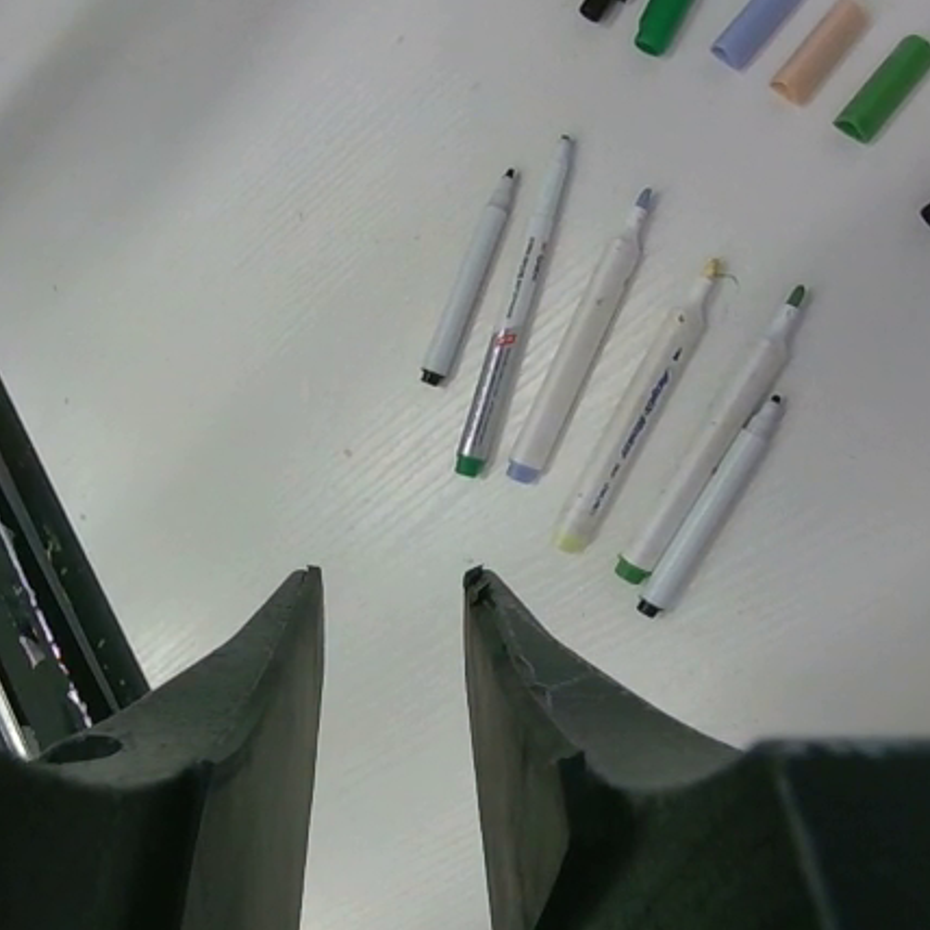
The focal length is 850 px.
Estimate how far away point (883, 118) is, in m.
0.26
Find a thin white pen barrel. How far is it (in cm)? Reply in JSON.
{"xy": [715, 505], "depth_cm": 28.4}
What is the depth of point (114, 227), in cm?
41.4
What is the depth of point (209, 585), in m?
0.39
